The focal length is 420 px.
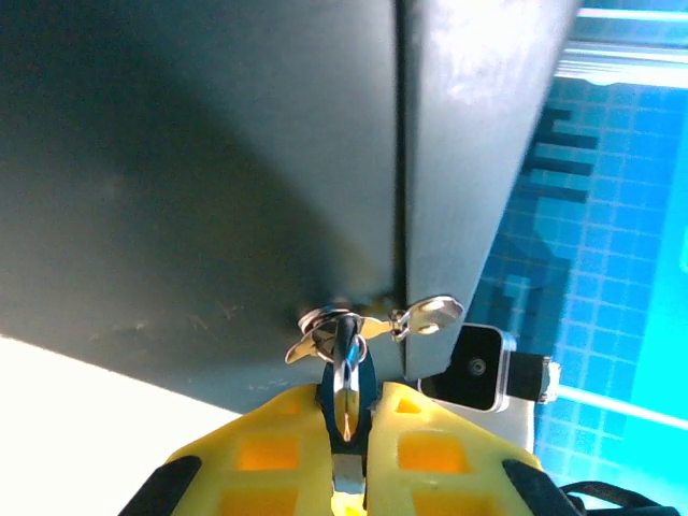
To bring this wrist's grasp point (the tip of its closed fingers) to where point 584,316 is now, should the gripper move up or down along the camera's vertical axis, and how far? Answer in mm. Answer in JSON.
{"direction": "down", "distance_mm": 53}

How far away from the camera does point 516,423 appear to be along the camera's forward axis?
0.662 feet

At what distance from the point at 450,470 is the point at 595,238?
0.664 metres

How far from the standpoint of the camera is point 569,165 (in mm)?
644

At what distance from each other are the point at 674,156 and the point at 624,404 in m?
0.369

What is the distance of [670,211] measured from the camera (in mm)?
602

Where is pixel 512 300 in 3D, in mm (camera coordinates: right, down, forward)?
(258, 66, 639)

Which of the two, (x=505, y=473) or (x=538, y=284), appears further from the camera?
(x=538, y=284)

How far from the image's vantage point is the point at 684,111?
2.010 feet

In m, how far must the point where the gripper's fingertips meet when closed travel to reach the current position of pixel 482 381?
0.135

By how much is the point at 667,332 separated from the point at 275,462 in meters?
0.699

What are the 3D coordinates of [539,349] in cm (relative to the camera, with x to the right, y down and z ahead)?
(29.1, 13.8, 62.1)

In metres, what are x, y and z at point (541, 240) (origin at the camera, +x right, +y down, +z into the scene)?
(0.303, -0.026, 0.640)

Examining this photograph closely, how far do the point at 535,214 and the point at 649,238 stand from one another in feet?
0.523

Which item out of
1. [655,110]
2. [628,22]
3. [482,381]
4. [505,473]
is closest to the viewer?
[505,473]

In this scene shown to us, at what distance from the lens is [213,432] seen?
70mm

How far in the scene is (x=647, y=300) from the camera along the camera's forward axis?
1.953 ft

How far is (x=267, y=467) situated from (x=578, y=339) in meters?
0.655

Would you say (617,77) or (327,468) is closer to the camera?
(327,468)

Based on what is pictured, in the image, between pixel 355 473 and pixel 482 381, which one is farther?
pixel 482 381

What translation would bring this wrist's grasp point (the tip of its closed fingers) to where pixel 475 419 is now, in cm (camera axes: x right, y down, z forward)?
(6.4, 4.6, 11.3)

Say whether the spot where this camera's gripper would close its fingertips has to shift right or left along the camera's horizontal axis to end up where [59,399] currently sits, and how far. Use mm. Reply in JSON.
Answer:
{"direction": "left", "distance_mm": 104}

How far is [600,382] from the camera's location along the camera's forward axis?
597 millimetres

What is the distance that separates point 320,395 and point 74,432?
13.1cm

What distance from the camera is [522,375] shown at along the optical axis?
205 millimetres

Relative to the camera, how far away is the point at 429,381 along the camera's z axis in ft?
0.723

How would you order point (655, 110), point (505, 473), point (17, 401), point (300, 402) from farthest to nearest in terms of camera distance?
1. point (655, 110)
2. point (17, 401)
3. point (300, 402)
4. point (505, 473)
